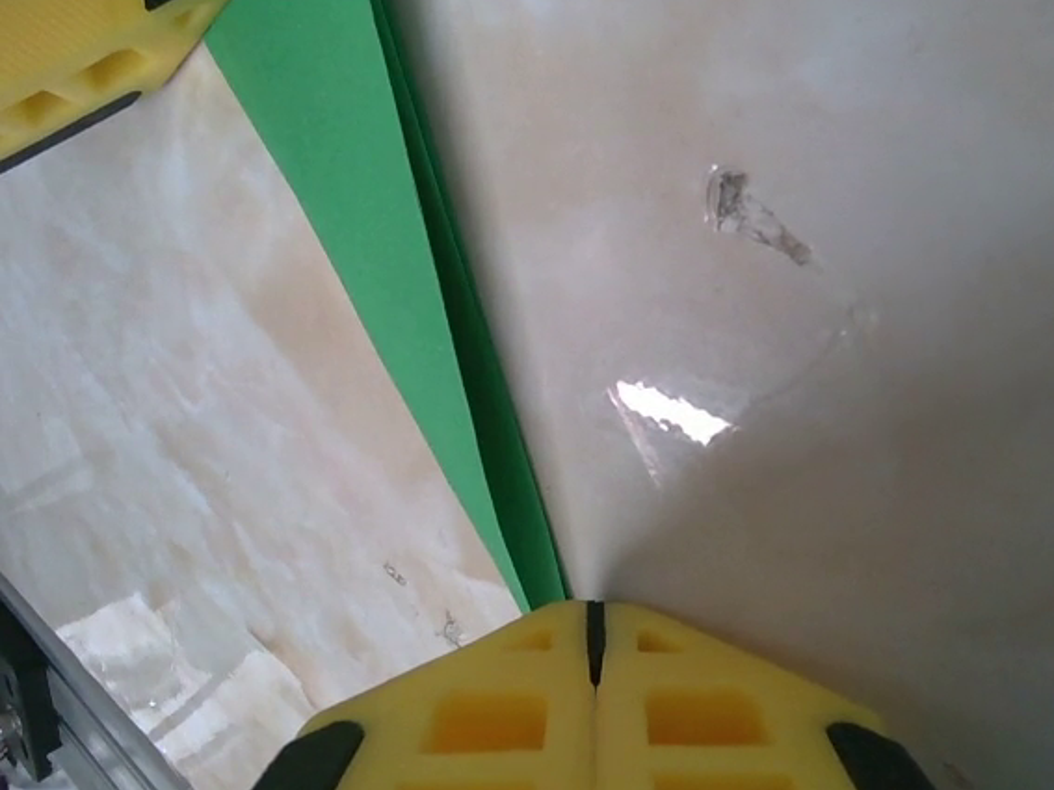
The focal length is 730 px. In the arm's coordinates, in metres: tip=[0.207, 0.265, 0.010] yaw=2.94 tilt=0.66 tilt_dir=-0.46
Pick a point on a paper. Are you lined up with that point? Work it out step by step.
Paper: at (400, 285)
Spot straight below the gripper: (610, 633)
Offset right in the image: about -0.034 m
Offset up in the image: about 0.042 m
Image right, in the arm's axes = (cos(yaw), sin(yaw)) = (cos(2.94), sin(2.94)) = (-0.980, 0.200)
Image up, in the arm's axes = (-sin(yaw), cos(yaw)) = (-0.200, -0.980)
Move = offset right * image right + offset up * image up = -0.034 * (-0.980, 0.200) + 0.042 * (-0.200, -0.980) = (0.025, -0.048) m
Target = tip + move = (0.207, 0.265) + (0.025, -0.048) = (0.232, 0.217) m
Length of the move = sqrt(0.025^2 + (-0.048)^2) = 0.054 m
Lined up (within 0.02 m)? 0.054 >= 0.02, so no
